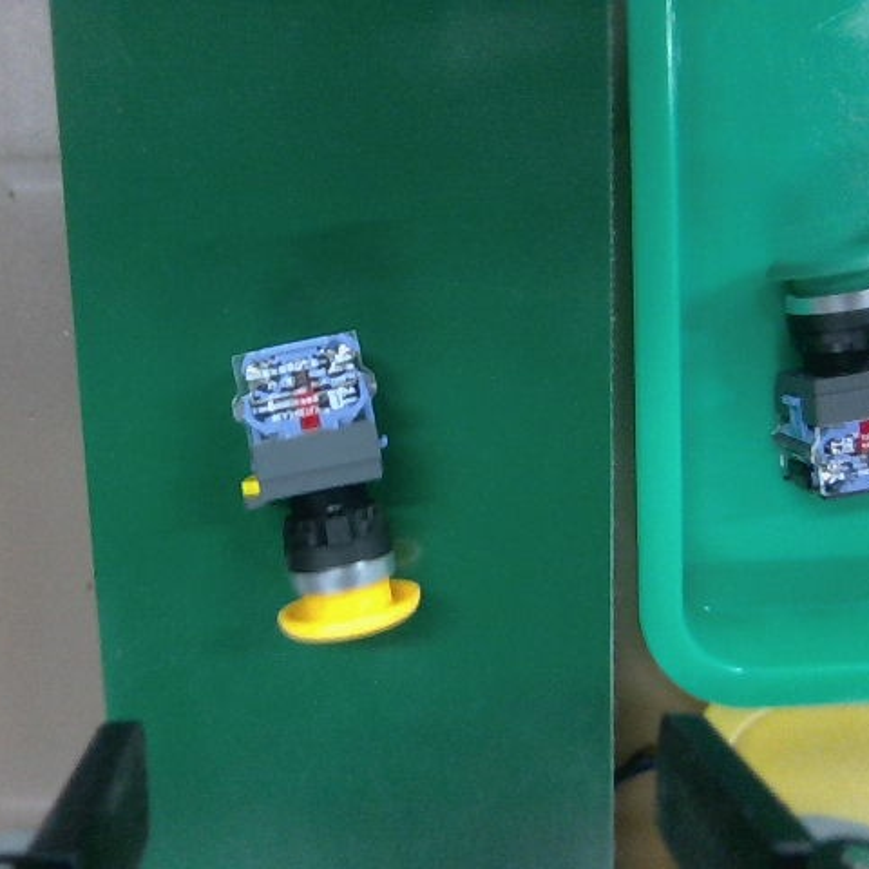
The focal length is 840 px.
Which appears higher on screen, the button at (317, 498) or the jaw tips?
In the photo, the button at (317, 498) appears higher than the jaw tips.
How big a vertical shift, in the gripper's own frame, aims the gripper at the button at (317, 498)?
Just 1.5 inches up.
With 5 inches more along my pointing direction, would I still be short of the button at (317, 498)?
no
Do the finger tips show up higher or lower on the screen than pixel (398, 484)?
In the picture, the finger tips appear lower than pixel (398, 484).
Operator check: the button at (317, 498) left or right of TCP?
Should be left.
